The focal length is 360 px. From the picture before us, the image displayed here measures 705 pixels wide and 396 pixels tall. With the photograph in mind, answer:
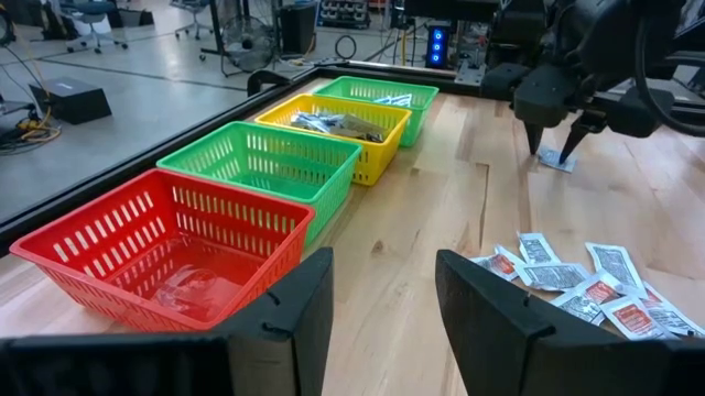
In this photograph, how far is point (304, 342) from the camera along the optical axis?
66 mm

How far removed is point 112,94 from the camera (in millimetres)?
3097

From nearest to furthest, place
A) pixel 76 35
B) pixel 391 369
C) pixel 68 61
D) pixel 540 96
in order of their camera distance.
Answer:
pixel 391 369
pixel 540 96
pixel 68 61
pixel 76 35

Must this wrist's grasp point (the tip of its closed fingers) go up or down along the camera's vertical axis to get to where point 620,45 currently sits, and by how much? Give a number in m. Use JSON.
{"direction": "up", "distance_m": 0.145}

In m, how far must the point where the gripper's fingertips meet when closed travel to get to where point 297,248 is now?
0.164

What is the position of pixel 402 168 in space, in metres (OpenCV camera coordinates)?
(0.059, -0.042, 0.449)

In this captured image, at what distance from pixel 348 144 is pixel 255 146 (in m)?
0.120

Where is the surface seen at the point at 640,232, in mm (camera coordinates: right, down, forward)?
(288, 31, 356)

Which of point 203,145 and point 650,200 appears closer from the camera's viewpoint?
point 203,145

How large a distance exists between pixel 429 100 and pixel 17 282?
1.551 ft

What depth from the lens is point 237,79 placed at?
11.450ft

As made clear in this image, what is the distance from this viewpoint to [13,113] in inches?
100.26

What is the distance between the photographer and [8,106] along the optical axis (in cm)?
251.1

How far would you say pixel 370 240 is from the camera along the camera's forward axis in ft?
1.098

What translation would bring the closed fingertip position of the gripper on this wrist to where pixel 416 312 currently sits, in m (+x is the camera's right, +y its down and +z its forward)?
(0.036, 0.064, 0.156)

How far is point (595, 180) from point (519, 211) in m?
0.145

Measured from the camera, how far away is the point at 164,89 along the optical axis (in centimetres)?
321.1

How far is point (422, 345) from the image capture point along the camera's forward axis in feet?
0.794

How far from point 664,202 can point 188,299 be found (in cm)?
50.8

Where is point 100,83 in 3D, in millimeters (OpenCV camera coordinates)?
(-2413, -1128, 3336)

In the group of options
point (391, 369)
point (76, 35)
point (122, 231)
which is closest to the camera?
point (391, 369)

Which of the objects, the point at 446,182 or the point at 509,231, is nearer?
the point at 509,231

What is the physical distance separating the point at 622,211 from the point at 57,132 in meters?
3.180

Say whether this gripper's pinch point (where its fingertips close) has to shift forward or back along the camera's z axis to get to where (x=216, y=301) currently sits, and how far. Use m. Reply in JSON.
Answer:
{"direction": "forward", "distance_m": 0.157}

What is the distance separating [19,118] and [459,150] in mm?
3309

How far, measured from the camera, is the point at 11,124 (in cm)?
242.4

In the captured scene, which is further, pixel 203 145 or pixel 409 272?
pixel 203 145
